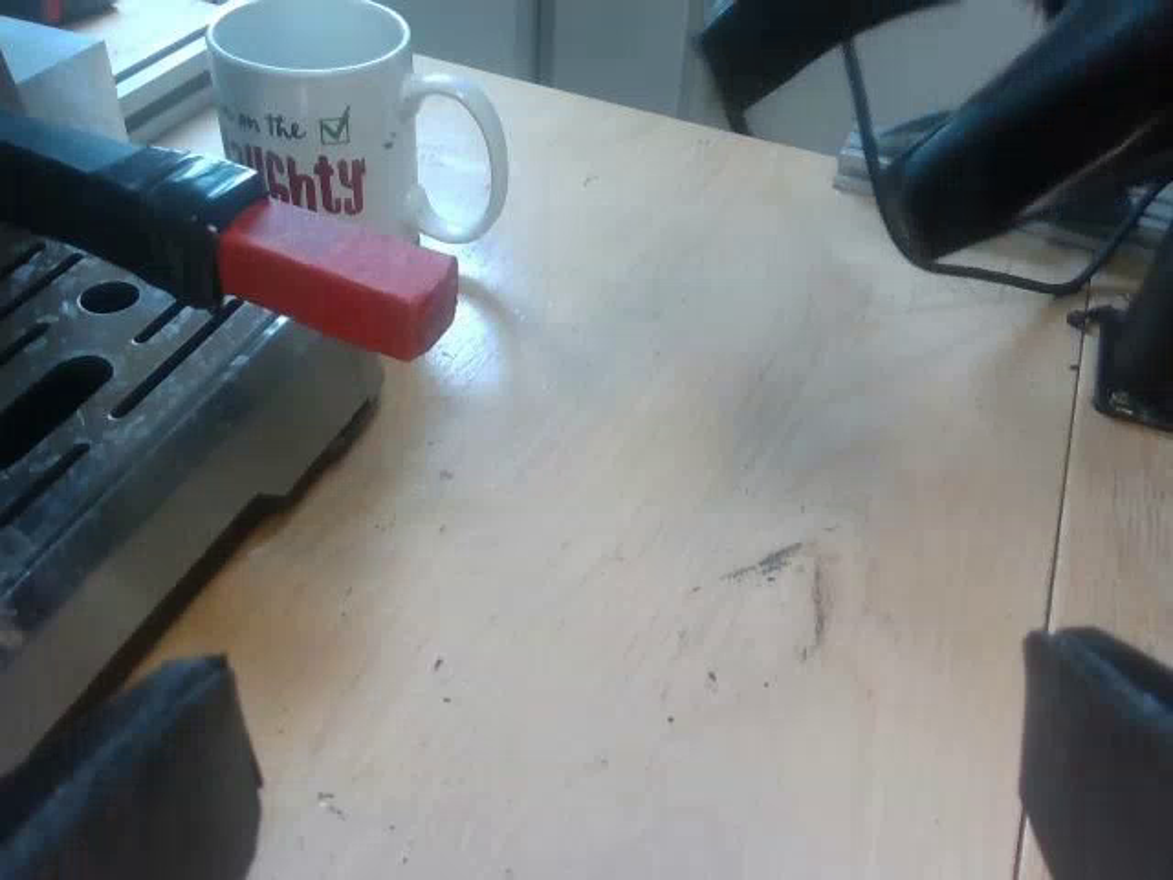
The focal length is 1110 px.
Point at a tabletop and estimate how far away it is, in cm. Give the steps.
Position in the image: (735, 552)
Edges: (331, 471), (1048, 563)
Size in the image = sqrt((1048 - 331)**2 + (563 - 471)**2) = 723 px
Real size ~ 25.8 cm
Depth = focal length * real size / size in the image = 1110 * 25.8 / 723 = 39.6 cm
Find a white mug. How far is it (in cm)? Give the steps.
Position in the image: (312, 101)
Edges: (219, 121), (499, 121)
Size in the image = 499 - 219 = 280 px
Real size ~ 11.3 cm
Depth = focal length * real size / size in the image = 1110 * 11.3 / 280 = 44.8 cm
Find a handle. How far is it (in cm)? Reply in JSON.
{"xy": [101, 193], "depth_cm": 24.3}
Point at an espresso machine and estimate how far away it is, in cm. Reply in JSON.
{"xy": [129, 459], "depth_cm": 32.2}
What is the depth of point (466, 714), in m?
0.332
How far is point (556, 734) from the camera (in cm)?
32.8
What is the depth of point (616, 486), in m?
0.410
